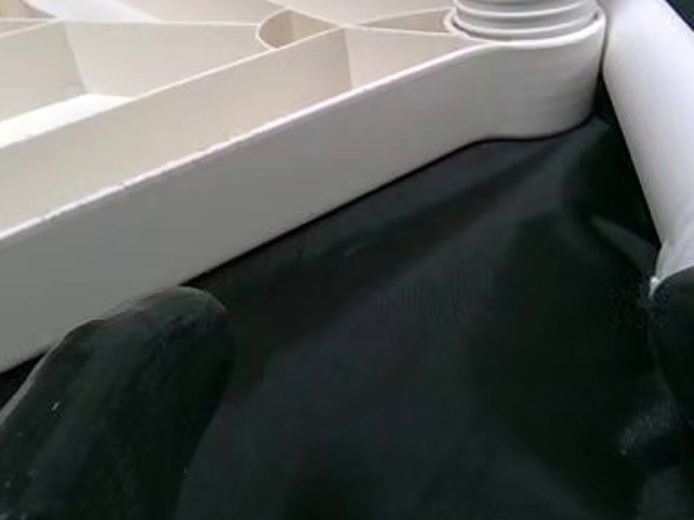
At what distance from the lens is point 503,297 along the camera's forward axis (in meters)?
0.175

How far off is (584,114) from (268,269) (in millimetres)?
114

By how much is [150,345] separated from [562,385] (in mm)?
99

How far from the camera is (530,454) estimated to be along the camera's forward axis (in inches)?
5.51

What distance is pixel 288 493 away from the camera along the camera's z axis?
140mm

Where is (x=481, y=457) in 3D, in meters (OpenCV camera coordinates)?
(0.026, 0.038, 0.141)

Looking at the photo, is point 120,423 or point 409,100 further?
point 409,100

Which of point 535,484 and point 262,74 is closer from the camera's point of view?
point 535,484

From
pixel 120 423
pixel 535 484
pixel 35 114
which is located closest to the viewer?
pixel 120 423

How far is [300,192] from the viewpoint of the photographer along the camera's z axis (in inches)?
7.43

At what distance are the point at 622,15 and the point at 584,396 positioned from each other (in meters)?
0.132

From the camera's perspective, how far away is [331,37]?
0.771 ft

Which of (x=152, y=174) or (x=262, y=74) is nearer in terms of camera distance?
(x=152, y=174)

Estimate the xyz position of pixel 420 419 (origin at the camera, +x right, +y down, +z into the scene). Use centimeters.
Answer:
(1.5, 3.3, 15.0)

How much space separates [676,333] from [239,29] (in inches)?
7.95

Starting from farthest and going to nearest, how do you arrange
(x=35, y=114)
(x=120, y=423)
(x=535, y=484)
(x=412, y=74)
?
(x=35, y=114) > (x=412, y=74) > (x=535, y=484) > (x=120, y=423)

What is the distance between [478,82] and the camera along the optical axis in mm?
207

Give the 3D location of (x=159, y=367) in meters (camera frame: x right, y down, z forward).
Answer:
(-0.020, 0.011, 0.079)

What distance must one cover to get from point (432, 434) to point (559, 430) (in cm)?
2.5

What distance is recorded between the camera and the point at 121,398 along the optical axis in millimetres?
71

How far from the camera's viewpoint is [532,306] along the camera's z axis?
171 mm

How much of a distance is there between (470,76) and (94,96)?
0.170 m

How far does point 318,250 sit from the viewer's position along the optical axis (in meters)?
0.197
